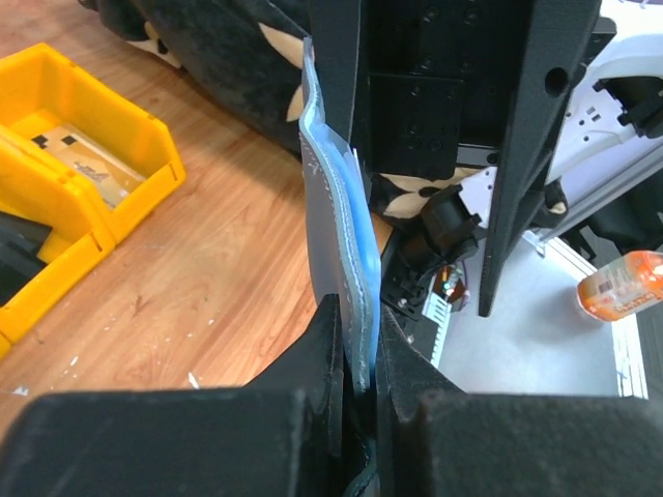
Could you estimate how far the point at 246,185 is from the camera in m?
0.599

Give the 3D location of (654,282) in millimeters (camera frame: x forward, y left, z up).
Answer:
(733, -563, -58)

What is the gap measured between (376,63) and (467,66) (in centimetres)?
3.7

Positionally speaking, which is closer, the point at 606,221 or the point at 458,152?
the point at 458,152

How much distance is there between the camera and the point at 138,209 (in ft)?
1.530

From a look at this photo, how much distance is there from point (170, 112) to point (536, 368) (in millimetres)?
655

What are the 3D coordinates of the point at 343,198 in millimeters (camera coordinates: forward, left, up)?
(103, -3, 12)

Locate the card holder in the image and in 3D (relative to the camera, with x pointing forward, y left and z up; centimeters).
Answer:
[338,227], at (10.3, -0.2, 0.5)

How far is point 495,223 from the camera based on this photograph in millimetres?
145

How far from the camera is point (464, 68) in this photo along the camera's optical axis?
0.175 meters

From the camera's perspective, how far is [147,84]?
2.000 ft

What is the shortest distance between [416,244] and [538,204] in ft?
1.420

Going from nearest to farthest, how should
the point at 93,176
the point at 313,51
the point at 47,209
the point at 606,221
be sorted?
the point at 313,51 → the point at 47,209 → the point at 93,176 → the point at 606,221

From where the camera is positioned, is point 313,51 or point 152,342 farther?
point 152,342

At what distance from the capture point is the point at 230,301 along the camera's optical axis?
19.71 inches

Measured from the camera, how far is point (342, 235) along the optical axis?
0.102 meters

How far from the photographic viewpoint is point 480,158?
0.666 feet

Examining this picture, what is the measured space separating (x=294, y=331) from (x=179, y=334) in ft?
0.413
